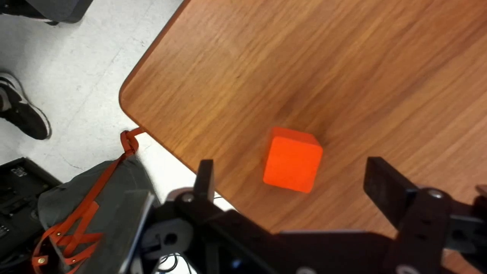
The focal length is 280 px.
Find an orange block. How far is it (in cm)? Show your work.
Location: (295, 155)
Endpoints: (268, 154), (318, 165)
Apparent size = √((318 − 268)² + (165 − 154)²) = 51 px
Real size ≈ 2.9 cm
Depth = focal length × real size ÷ apparent size = 280 × 2.9 ÷ 51 = 15.9 cm
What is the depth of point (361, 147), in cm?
18.7
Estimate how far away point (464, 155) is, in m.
0.183
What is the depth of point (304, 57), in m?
0.173
